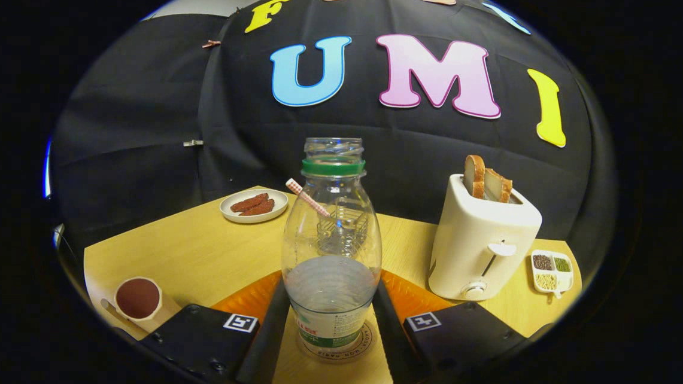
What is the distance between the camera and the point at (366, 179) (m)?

Around 0.548 meters.

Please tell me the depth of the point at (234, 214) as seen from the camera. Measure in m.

The depth is 0.475 meters.

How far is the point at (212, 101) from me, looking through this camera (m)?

Estimated at 0.737 meters.

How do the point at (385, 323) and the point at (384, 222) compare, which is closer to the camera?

The nearer one is the point at (385, 323).

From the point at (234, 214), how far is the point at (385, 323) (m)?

0.503 meters or so.

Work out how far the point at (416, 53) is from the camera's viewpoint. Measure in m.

Somewhere near 0.371 meters.

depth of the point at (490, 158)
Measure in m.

Around 0.385 meters.

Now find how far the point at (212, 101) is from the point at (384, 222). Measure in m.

1.017 meters

